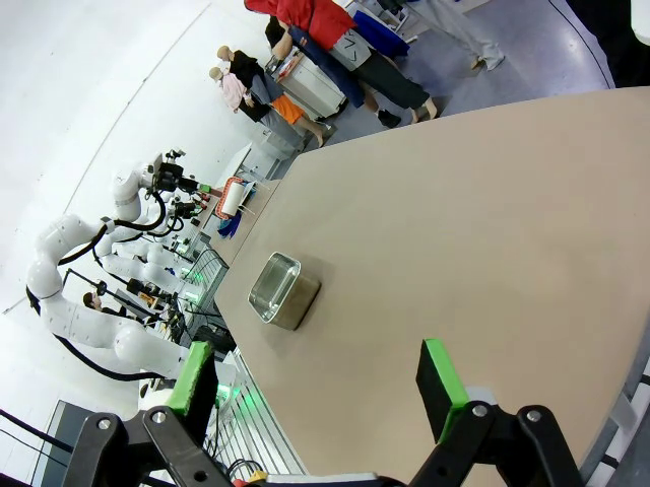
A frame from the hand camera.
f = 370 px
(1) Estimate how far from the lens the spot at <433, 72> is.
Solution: 9.0 feet
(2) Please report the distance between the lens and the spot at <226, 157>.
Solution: 14.6 feet
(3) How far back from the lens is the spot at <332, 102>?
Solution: 13.2 feet
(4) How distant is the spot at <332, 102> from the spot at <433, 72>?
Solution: 5.0 feet
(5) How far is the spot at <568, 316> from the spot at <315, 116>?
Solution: 14.1 feet
